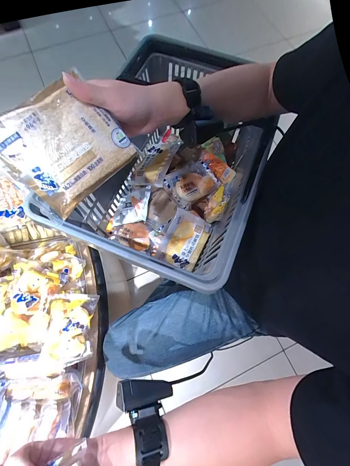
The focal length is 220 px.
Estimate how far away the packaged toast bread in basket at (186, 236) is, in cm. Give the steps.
Edges: (196, 215), (171, 264)
True span ≈ 13.2 cm
Span in the image = √((196 − 171)² + (264 − 215)²) = 55 px
Distance = focal length × true span / span in the image = 220 × 13.2 / 55 = 52.8 cm
